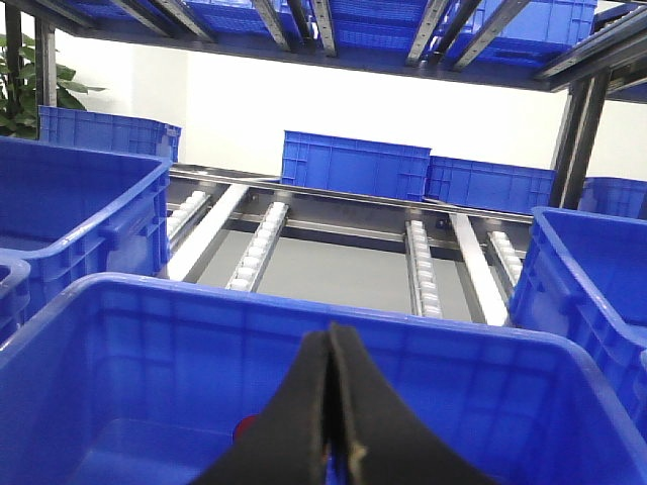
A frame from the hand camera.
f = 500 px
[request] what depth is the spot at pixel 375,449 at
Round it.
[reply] Its depth is about 3 in.
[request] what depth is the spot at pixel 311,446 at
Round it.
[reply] Its depth is about 3 in.
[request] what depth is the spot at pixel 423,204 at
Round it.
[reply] Its depth is about 44 in.
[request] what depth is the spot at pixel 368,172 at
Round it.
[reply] Its depth is about 58 in.
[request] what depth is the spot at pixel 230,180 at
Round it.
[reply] Its depth is about 44 in.
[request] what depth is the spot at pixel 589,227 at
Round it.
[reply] Its depth is about 28 in.
